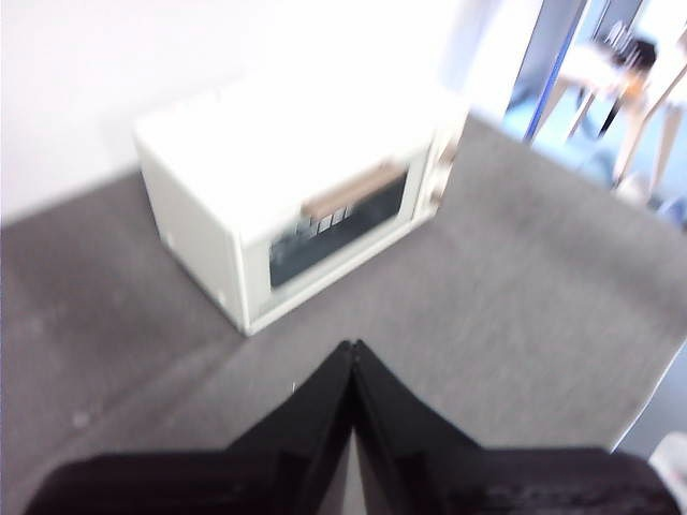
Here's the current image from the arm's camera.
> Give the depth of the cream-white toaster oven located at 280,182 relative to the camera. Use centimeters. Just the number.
51.1
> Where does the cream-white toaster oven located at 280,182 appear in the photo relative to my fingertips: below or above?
above
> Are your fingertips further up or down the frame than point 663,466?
up
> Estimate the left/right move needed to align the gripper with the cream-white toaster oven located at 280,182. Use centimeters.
left by 7.6
